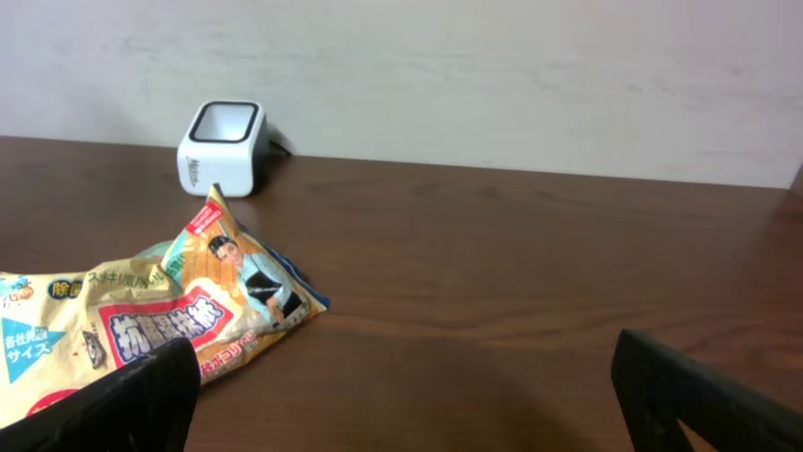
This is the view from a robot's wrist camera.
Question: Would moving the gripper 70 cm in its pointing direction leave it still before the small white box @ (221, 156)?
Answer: no

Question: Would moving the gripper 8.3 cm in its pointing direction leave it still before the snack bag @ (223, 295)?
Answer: yes

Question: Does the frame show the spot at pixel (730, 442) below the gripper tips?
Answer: yes

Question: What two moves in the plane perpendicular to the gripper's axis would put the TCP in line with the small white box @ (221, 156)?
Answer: 20.4 cm to the left / 5.0 cm down

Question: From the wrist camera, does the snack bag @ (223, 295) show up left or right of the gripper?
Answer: left

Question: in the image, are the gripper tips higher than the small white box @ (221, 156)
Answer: no

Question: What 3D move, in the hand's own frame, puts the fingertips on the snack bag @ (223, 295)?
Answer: 12.1 cm to the left / 9.0 cm down / 16.2 cm forward

